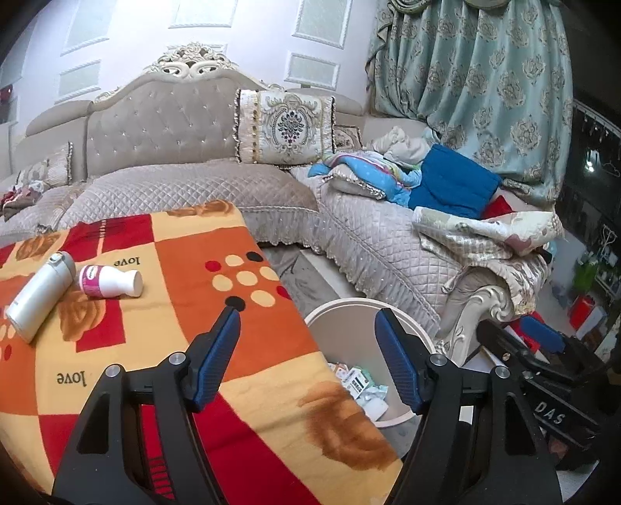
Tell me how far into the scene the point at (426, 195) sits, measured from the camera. 107.6 centimetres
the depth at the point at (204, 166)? 121.7 centimetres
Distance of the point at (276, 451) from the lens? 16.9 centimetres
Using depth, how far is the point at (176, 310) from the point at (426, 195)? 116.7 centimetres
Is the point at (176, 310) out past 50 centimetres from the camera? no
